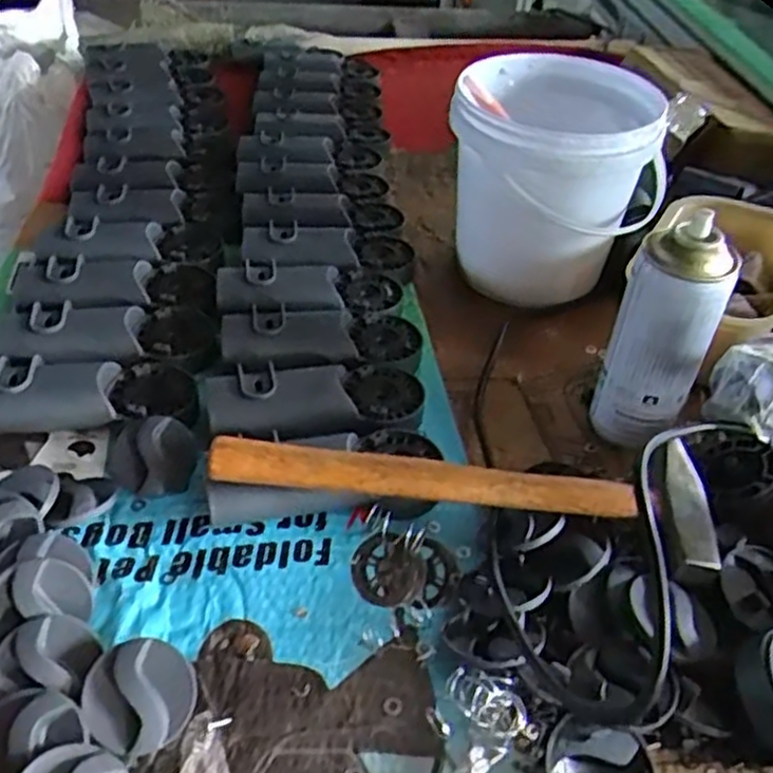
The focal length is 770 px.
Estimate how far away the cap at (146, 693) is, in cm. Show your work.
Opposite edges: (133, 638), (132, 762)
Real span ≈ 6.6 cm
Apparent span = √((133 − 132)² + (762 − 638)²) = 124 px
Depth = focal length × real span ÷ apparent span = 770 × 6.6 ÷ 124 = 41.0 cm
